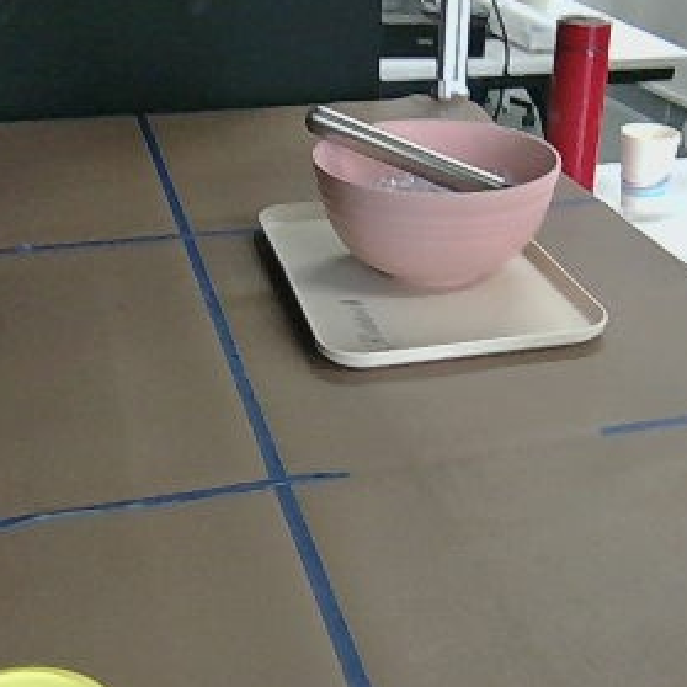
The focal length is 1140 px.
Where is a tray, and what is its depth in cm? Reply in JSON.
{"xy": [373, 321], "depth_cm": 84.6}
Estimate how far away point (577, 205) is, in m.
1.098
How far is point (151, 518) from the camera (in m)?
0.623
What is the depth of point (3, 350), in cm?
79.2
